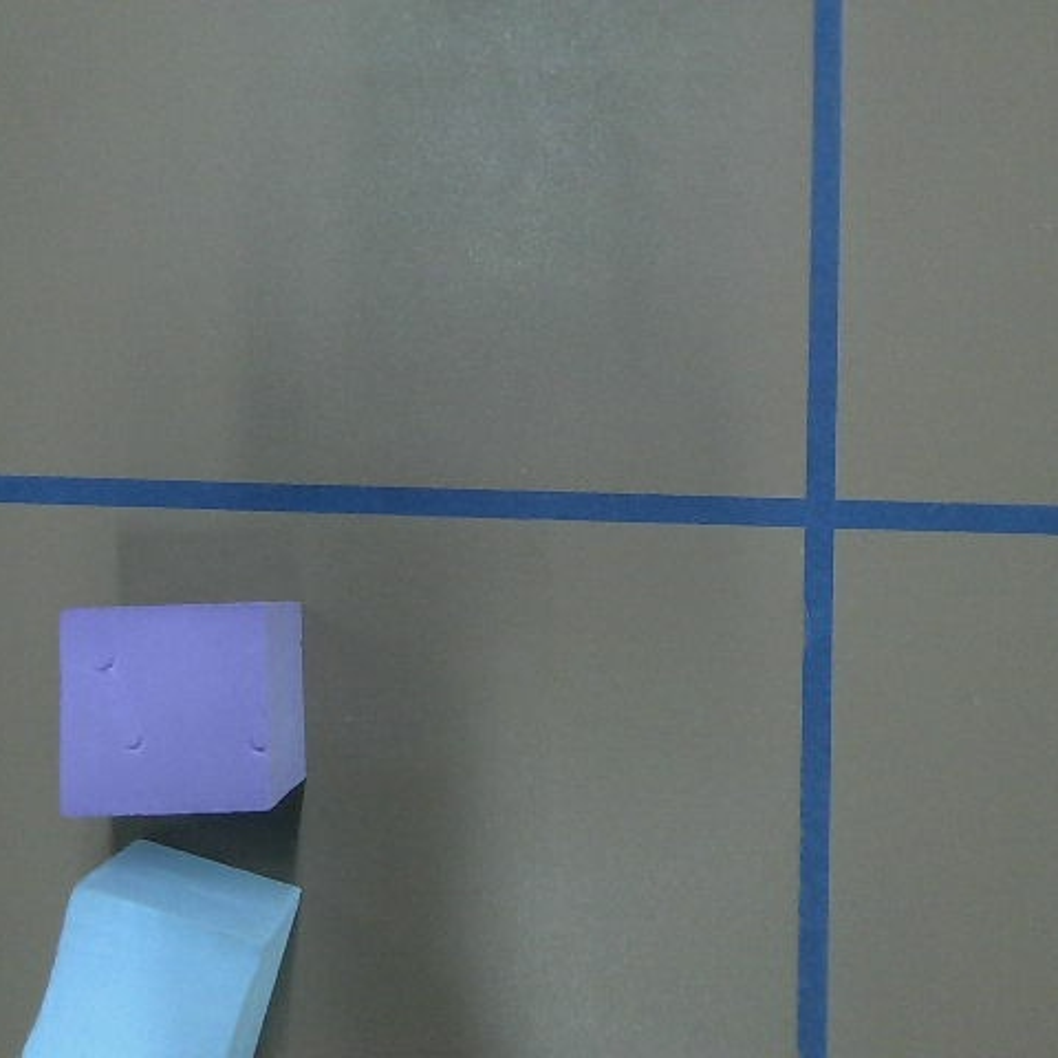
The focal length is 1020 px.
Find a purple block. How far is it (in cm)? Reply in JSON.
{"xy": [179, 695], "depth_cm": 29.9}
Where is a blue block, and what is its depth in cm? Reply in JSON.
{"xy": [170, 953], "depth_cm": 29.5}
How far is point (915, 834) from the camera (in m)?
0.349
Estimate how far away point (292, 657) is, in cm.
34.0
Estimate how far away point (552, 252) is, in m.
0.367
